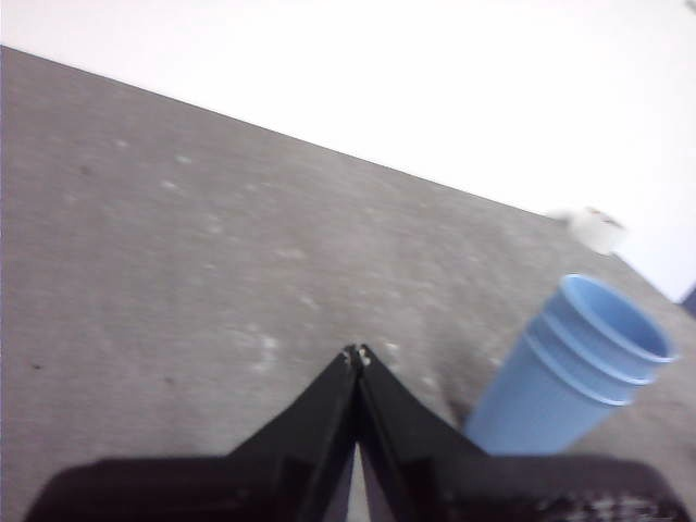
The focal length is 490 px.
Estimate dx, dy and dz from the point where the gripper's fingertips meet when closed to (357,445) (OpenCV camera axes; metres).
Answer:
(-0.001, 0.017, 0.004)

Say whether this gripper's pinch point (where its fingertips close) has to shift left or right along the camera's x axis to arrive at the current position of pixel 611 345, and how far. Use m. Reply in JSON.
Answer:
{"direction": "right", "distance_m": 0.151}

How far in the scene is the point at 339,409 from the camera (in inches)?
3.78

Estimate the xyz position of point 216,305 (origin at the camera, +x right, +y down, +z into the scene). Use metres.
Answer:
(-0.109, 0.034, 0.388)

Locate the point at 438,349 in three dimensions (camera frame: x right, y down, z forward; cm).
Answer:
(8.0, 8.6, 48.0)

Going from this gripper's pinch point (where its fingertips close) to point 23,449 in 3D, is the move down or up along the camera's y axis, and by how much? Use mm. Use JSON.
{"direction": "down", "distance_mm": 62}

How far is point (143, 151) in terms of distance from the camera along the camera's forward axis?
544mm

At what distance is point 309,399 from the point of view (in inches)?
3.84

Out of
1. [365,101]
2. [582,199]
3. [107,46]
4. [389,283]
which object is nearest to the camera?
[389,283]

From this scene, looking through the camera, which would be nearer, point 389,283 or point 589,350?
point 589,350

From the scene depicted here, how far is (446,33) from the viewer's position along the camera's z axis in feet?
2.583

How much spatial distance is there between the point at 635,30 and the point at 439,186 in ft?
1.415

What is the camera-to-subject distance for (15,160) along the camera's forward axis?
16.84 inches

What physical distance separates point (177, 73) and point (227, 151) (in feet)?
0.531

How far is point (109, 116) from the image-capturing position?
57.5 centimetres

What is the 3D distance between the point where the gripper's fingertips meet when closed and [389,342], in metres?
0.334

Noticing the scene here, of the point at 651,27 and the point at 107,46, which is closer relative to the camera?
the point at 107,46

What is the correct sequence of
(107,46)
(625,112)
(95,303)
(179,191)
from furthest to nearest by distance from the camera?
(625,112) → (107,46) → (179,191) → (95,303)

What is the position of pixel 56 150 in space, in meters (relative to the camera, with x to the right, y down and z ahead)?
(-0.284, -0.105, 0.470)

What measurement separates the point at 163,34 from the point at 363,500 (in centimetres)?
63.6

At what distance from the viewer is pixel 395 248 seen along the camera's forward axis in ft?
2.060

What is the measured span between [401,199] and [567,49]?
0.407 meters

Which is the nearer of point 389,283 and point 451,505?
point 451,505

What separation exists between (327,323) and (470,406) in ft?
0.467

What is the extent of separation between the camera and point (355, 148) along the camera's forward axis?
868 mm

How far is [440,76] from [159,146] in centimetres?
48.5

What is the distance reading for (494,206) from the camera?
99.4cm
